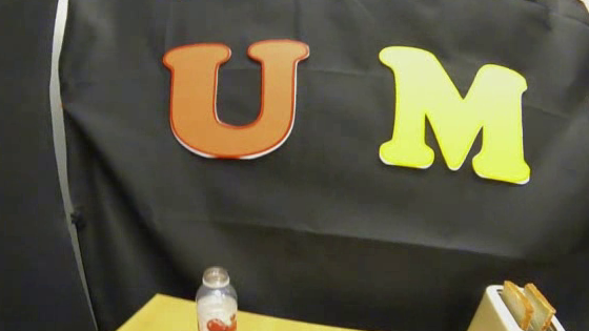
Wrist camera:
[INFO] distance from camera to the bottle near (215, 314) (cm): 40.9
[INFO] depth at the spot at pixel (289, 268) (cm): 67.3
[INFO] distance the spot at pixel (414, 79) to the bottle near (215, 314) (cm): 60.4
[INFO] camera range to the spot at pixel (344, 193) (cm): 65.5
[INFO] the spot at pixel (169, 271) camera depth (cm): 70.0
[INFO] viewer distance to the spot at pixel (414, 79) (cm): 63.3
